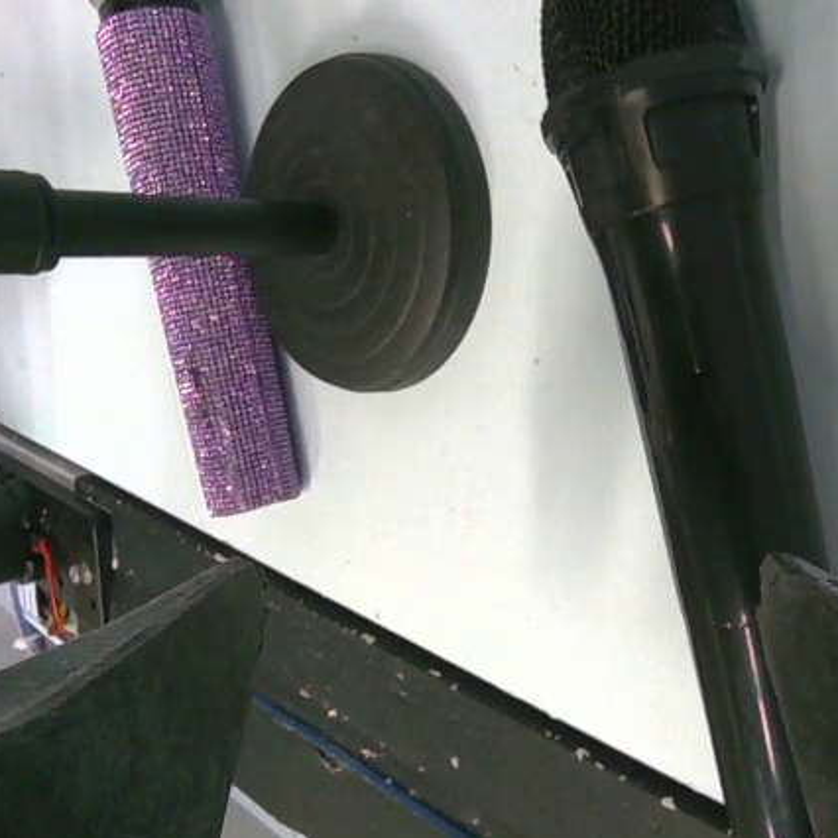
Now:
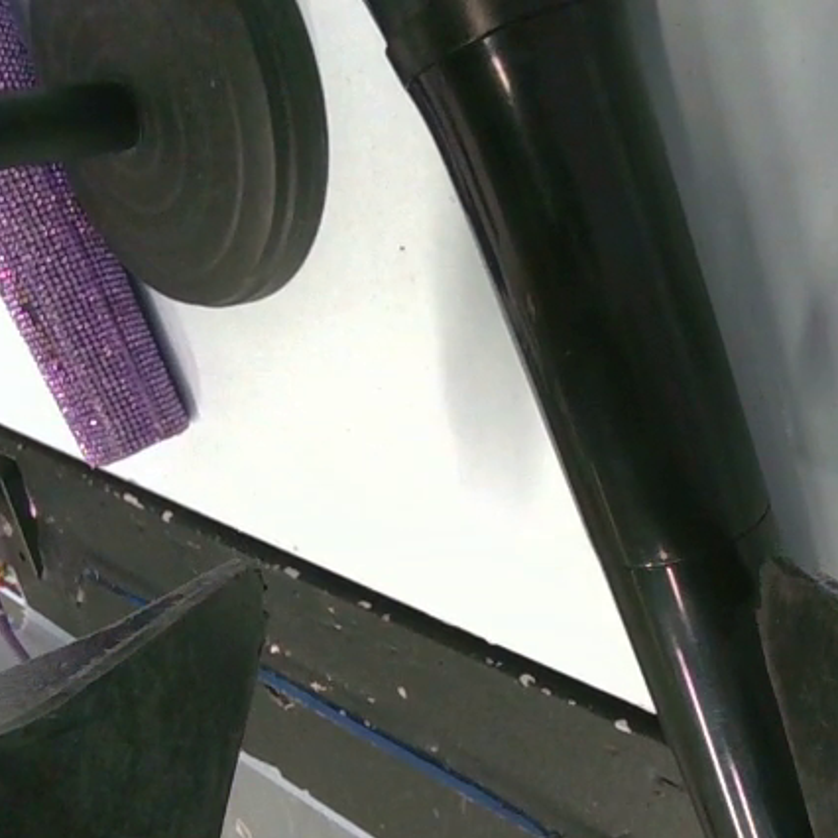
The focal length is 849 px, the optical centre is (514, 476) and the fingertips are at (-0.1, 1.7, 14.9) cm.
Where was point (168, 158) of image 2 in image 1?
[353, 266]
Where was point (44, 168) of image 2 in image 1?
[236, 261]
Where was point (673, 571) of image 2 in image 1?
[750, 634]
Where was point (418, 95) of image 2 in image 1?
[599, 243]
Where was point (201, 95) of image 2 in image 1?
[396, 222]
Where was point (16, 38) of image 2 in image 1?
[233, 162]
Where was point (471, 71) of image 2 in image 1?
[644, 231]
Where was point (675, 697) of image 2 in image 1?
[734, 753]
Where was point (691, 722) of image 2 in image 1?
[745, 777]
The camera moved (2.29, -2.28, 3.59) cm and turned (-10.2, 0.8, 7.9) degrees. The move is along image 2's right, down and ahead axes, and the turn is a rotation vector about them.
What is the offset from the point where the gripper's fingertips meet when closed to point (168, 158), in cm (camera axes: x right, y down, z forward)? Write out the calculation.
Match in image 1: (353, 266)
Lens distortion: small
Without the rotation = (353, 266) rotated by (10.2, -0.8, -7.9) degrees = (291, 123)
Shift in x = 291 - 168 = 123 px
Pixels from centre = 291 - 514 = -223 px
Depth = (focal length · move right - pixels from centre · move ahead) / shift = (849 · 2.29 - (-223) · 3.59) / 123 = (1944.21 - (-800.57)) / 123 = 2744.78 / 123 = 22.3 cm
Right of the camera = (x - centre x) · depth / focal length = (168 - 514) · 22.3 / 849 = -9.1 cm
Down from the camera = (y - centre y) · depth / focal length = (158 - 476) · 22.3 / 849 = -8.4 cm
From the fingertips = (right, down, depth) - fingertips = (-9.1, -8.4, 22.3) - (-0.1, 1.7, 14.9) = (-9.0, -10.1, 7.4) cm
Would closing now pinch that exact spot? no
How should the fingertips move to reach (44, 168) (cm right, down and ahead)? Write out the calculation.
Match in image 1: (236, 261)
Lens distortion: small
Without the rotation = (236, 261) rotated by (10.2, -0.8, -7.9) degrees = (166, 135)
Shift in x = 166 - 44 = 122 px
Pixels from centre = 166 - 514 = -348 px
Depth = (focal length · move right - pixels from centre · move ahead) / shift = (849 · 2.29 - (-348) · 3.59) / 122 = (1944.21 - (-1249.32)) / 122 = 3193.53 / 122 = 26.2 cm
Right of the camera ≈ -14.7 cm
Down from the camera ≈ -9.6 cm
From the fingertips = (right, down, depth) - fingertips = (-14.7, -9.6, 26.2) - (-0.1, 1.7, 14.9) = (-14.6, -11.3, 11.3) cm
Would closing now pinch that exact spot? no
